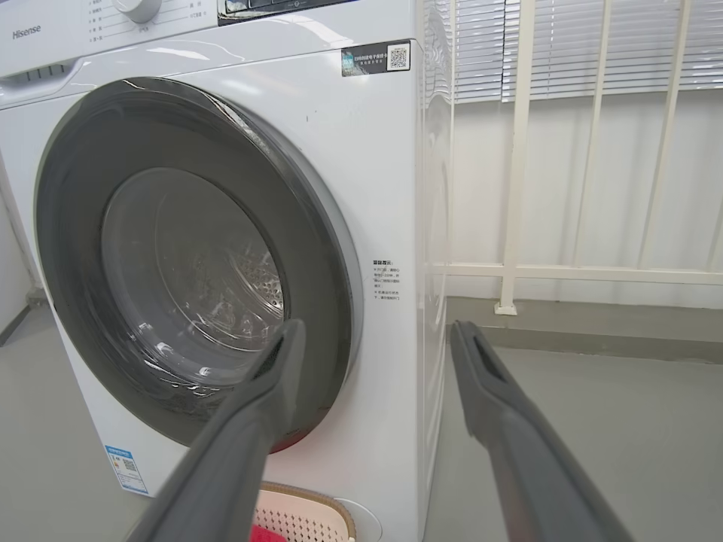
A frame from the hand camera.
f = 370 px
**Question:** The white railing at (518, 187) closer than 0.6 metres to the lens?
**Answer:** no

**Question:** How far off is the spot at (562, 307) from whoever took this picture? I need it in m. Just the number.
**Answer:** 1.4

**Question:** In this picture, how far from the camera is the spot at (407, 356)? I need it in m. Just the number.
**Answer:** 0.5

